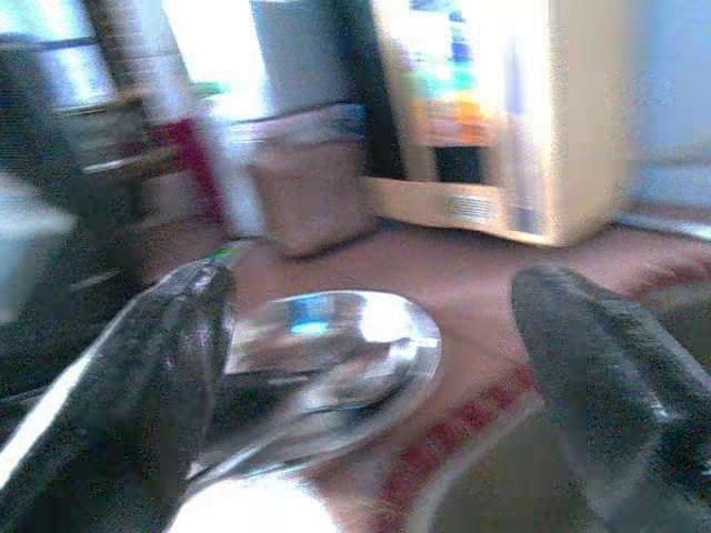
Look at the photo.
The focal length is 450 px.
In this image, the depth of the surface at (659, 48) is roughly 0.36 m.
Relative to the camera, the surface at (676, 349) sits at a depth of 0.06 m.
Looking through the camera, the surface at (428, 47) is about 0.34 m away.
